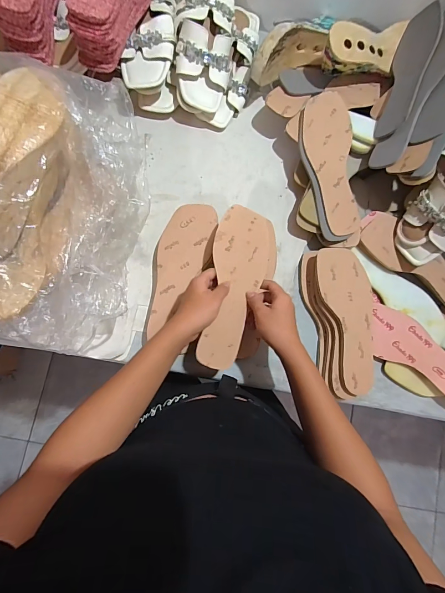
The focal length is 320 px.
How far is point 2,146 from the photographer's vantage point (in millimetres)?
335

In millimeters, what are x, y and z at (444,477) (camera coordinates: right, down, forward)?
(924, 755, 1314)

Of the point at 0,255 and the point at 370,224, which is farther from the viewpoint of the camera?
the point at 370,224

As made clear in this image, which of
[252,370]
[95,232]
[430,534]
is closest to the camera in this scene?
[95,232]

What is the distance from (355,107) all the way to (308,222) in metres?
0.24

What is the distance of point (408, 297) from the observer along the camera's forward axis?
556 mm

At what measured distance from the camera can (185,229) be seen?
0.53m

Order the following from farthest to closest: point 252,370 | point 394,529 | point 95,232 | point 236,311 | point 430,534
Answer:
point 430,534
point 252,370
point 236,311
point 95,232
point 394,529

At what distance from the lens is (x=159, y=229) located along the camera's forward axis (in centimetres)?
55.8

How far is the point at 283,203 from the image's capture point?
23.10 inches

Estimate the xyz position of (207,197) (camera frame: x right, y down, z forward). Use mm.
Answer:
(-27, -180, 579)

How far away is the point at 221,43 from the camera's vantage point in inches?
20.80

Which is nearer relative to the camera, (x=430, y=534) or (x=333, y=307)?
(x=333, y=307)

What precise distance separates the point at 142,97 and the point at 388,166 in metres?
0.44

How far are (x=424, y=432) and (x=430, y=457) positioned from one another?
9.9cm

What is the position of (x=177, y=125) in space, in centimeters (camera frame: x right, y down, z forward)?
(-8.5, -32.2, 59.8)

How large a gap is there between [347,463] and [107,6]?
2.145ft

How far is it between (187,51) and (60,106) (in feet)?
0.94

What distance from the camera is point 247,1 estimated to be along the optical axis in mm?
602

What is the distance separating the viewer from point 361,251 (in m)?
0.56

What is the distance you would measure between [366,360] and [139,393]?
0.35 metres

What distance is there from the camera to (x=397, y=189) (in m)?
0.58

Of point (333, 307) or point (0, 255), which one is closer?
point (0, 255)
